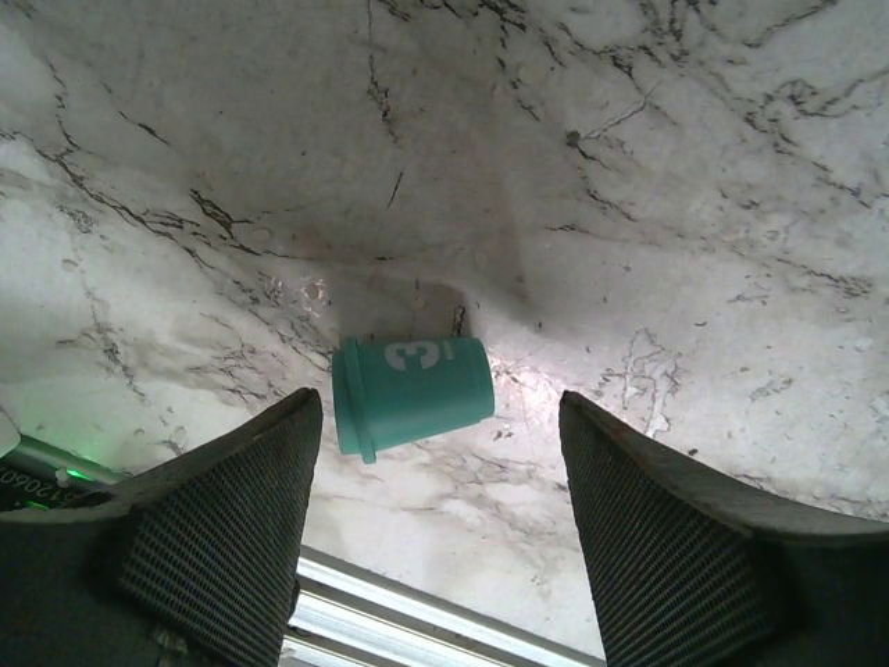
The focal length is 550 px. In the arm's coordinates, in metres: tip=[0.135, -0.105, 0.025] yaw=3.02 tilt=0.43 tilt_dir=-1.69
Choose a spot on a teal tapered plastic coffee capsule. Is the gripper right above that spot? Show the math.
Teal tapered plastic coffee capsule: at (399, 392)
Going straight down, the gripper lands at: (421, 400)
Error right in the image ≈ -0.006 m
Error up in the image ≈ 0.005 m
Image right, in the arm's axes = (cos(yaw), sin(yaw)) = (cos(3.02), sin(3.02)) = (-0.993, 0.121)
Image up, in the arm's axes = (-sin(yaw), cos(yaw)) = (-0.121, -0.993)
Move = error right × image right + error up × image up = -0.006 × (-0.993, 0.121) + 0.005 × (-0.121, -0.993) = (0.005, -0.006) m
New position = tip + move = (0.135, -0.105) + (0.005, -0.006) = (0.140, -0.111) m
Length of the move = √(0.005² + (-0.006)²) = 0.008 m
Lined up (within 0.02 m)? 0.008 < 0.02, so yes
